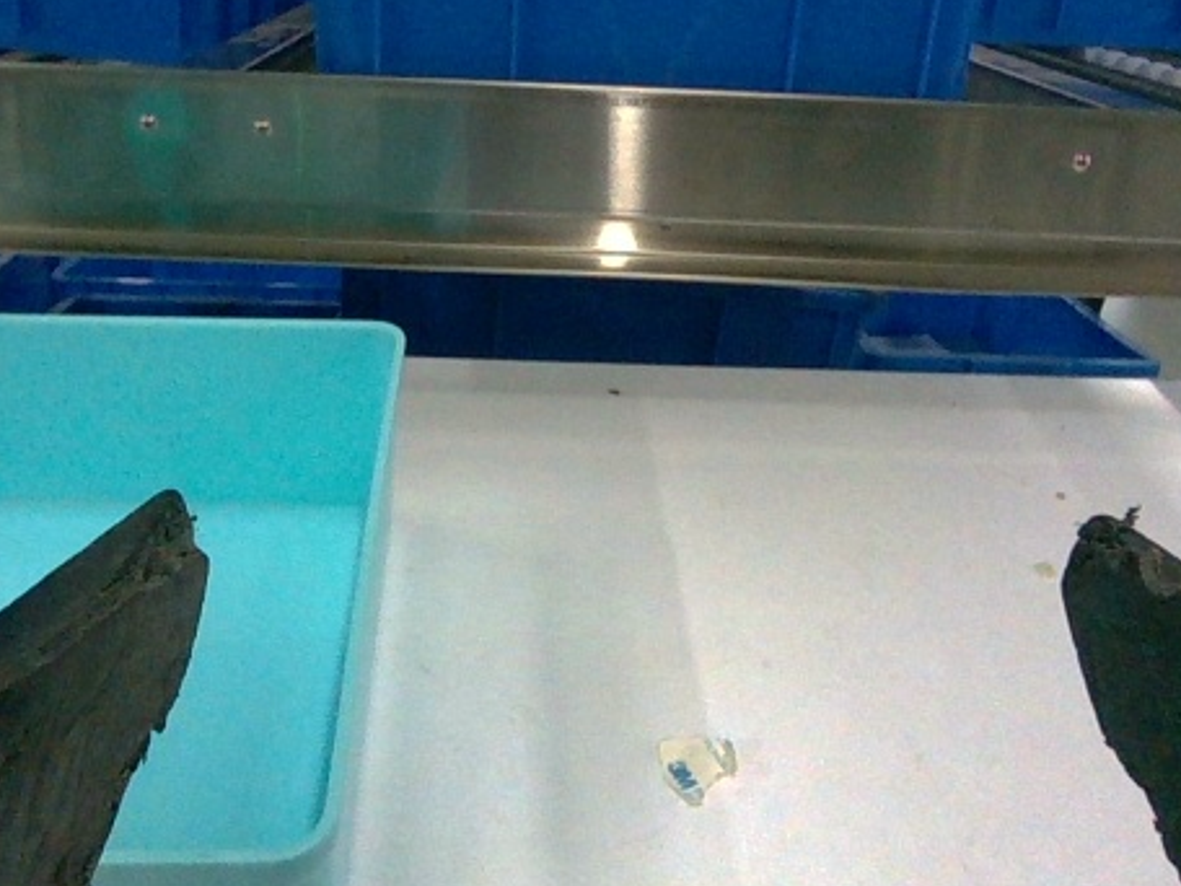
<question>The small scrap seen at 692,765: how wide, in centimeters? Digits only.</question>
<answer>2.7</answer>
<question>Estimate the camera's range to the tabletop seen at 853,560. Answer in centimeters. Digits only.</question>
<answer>48.3</answer>
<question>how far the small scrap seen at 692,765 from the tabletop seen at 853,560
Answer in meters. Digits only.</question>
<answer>0.145</answer>
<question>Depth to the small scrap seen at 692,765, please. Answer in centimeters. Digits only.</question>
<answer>38.0</answer>
